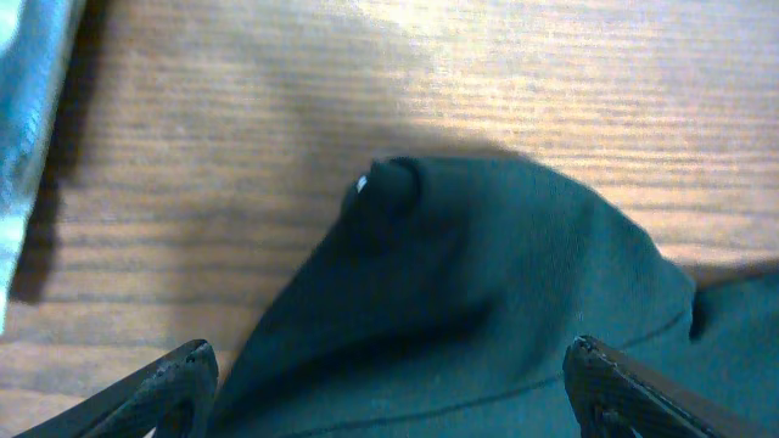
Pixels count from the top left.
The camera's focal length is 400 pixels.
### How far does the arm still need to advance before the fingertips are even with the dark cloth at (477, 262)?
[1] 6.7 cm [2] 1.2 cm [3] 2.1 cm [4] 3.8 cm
[1] 6.7 cm

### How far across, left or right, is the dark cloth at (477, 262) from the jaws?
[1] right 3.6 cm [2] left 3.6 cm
[1] right 3.6 cm

